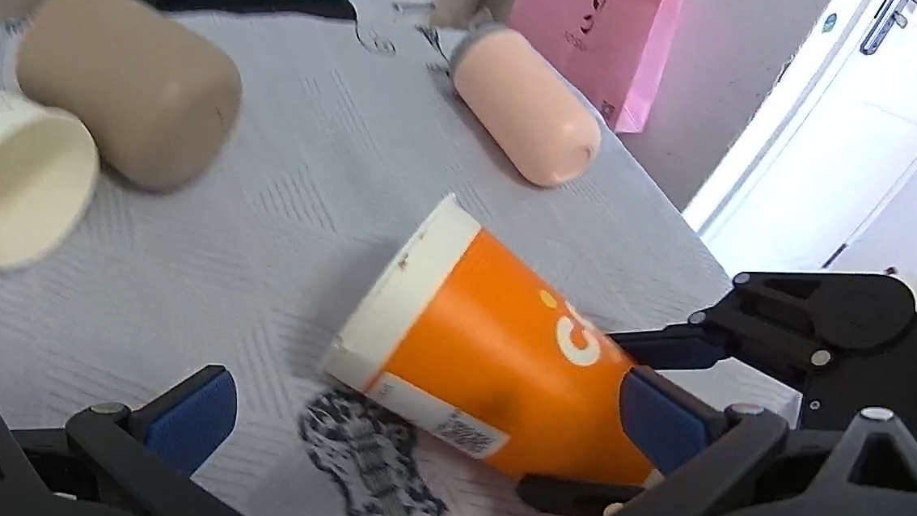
The orange cup at x=479, y=362 stays where it is. Does the white paper cup at x=10, y=176 need to be moved left or right to reach it?
a) right b) left
a
Is the peach tumbler at x=528, y=112 wider than 90 mm in width?
a) Yes b) No
b
Keeping the peach tumbler at x=528, y=112 where it is, which way must the tan tumbler at x=132, y=87 be moved to reach it, right or left?
a) left b) right
b
Imagine sliding the pink bag at x=601, y=31 to where the white paper cup at x=10, y=176 is: how far left/right, up/down and forward/back does it go, by the camera's axes?
a) left: 446 mm; up: 292 mm; back: 679 mm b) left: 446 mm; down: 292 mm; back: 679 mm c) right: 446 mm; up: 292 mm; back: 679 mm d) right: 446 mm; down: 292 mm; back: 679 mm
b
From the camera's viewpoint, does the pink bag at x=601, y=31 sit closer or farther than the tan tumbler at x=132, y=87?
a) closer b) farther
b
To land on the pink bag at x=601, y=31, should the orange cup at x=479, y=362 move up or down on screen?
a) down b) up
b
